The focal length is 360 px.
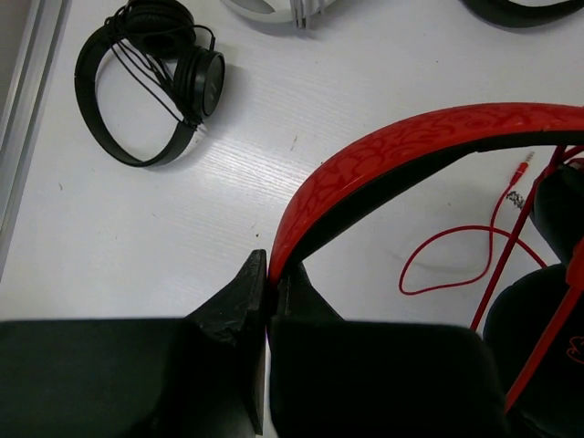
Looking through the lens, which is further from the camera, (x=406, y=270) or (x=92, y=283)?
(x=92, y=283)

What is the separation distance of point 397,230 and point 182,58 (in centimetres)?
27.2

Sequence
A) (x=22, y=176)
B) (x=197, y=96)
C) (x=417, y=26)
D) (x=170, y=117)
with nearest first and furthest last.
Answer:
1. (x=197, y=96)
2. (x=417, y=26)
3. (x=170, y=117)
4. (x=22, y=176)

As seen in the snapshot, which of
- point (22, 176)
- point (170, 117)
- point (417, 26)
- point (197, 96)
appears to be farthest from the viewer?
point (22, 176)

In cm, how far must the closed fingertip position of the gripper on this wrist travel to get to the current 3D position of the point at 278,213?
24.8

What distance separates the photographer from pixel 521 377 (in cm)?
16.0

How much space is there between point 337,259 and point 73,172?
0.330 metres

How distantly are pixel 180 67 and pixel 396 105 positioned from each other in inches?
8.61

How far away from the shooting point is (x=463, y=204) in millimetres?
369

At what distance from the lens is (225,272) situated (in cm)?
40.7

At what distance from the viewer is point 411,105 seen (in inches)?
14.61

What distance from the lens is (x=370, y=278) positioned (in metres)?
0.386

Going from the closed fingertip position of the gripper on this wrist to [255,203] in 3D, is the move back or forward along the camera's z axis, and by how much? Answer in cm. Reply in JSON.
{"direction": "forward", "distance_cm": 24.9}

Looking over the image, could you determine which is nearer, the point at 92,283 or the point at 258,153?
the point at 258,153

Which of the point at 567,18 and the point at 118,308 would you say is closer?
the point at 567,18

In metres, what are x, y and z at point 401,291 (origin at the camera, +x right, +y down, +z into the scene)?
(0.117, 0.074, 0.382)

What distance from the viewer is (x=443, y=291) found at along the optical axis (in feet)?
1.232

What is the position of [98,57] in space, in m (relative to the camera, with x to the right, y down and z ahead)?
(-0.216, -0.184, 0.394)

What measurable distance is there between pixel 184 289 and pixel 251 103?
0.225 meters

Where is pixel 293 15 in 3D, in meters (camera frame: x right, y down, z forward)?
(0.001, -0.200, 0.345)

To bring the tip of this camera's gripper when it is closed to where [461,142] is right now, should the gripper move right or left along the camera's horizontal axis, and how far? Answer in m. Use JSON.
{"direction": "right", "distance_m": 0.051}

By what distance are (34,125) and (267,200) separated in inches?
12.08

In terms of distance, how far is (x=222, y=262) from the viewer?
0.407m

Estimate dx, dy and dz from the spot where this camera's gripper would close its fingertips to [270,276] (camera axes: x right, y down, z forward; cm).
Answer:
(-0.1, 0.1, -3.1)

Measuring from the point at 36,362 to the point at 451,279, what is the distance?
39.4cm

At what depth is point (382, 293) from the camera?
38.4 cm

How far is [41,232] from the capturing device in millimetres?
437
